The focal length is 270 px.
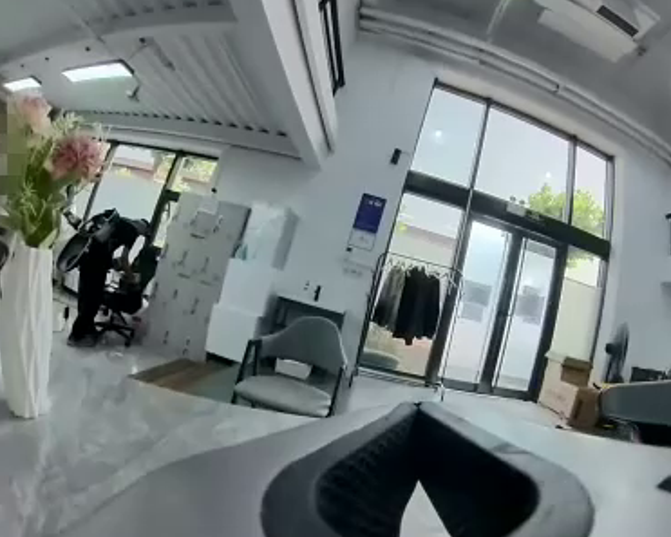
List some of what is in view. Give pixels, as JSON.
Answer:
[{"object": "grey armchair", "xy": [297, 366]}]

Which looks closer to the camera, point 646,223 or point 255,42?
point 255,42

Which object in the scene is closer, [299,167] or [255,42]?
[255,42]

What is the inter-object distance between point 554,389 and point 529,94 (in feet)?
14.390

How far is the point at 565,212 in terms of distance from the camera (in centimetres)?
313.5

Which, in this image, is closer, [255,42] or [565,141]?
[255,42]

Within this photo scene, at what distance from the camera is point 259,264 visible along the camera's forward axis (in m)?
2.860

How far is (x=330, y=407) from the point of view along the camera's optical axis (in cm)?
119.7

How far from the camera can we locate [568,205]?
3122 mm

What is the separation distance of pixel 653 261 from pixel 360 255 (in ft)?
15.780

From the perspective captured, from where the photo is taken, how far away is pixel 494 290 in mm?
3215

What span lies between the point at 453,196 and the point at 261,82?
2605mm

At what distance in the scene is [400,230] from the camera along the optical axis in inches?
133.66

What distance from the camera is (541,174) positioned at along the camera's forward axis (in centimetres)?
325.6

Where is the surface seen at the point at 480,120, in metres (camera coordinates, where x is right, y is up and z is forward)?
(2.066, 2.300, 3.448)

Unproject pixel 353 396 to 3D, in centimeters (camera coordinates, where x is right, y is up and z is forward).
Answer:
(13.6, -125.8, 256.1)

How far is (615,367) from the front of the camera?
234.4 centimetres

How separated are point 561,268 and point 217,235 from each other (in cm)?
449.1
